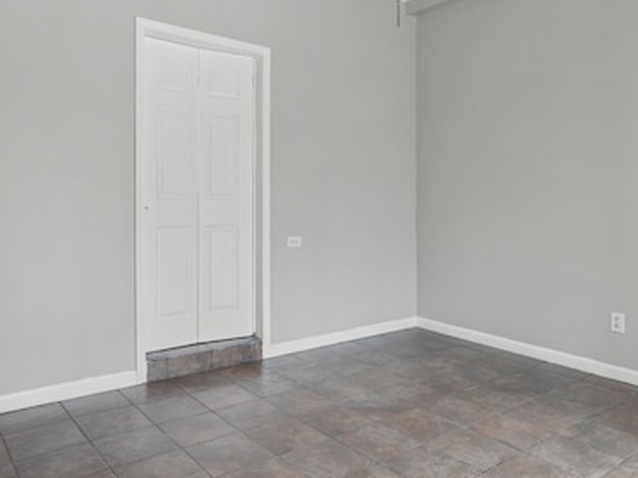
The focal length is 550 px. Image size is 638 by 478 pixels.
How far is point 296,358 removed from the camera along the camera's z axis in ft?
13.8

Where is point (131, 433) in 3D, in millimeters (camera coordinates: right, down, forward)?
(-981, 1013, 2874)

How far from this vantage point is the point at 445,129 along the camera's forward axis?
15.8 ft

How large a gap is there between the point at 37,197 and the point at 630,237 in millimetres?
3743

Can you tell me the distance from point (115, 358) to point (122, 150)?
1329mm

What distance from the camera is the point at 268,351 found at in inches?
166

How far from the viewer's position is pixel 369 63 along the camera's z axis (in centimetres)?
473

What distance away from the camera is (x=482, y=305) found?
4.62 metres

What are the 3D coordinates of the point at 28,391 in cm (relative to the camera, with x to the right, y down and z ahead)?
(-168, 88, 318)

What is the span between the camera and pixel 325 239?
451cm

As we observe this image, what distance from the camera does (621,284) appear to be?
373cm

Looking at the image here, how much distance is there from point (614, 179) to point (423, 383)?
1.89 meters

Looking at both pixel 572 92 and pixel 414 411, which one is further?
pixel 572 92

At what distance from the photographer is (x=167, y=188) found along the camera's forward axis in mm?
3842

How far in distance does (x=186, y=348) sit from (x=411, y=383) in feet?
5.27

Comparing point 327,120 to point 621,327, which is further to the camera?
point 327,120

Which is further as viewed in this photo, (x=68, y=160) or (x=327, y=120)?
(x=327, y=120)

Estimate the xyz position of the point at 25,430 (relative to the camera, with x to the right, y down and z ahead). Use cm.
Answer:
(-155, 100, 289)

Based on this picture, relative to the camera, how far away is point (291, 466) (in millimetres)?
2537

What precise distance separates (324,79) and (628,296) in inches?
108

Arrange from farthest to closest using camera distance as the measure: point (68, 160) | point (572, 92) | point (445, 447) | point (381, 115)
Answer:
point (381, 115), point (572, 92), point (68, 160), point (445, 447)

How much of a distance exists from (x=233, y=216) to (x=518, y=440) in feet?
8.07

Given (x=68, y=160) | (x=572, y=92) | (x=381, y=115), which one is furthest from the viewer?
(x=381, y=115)
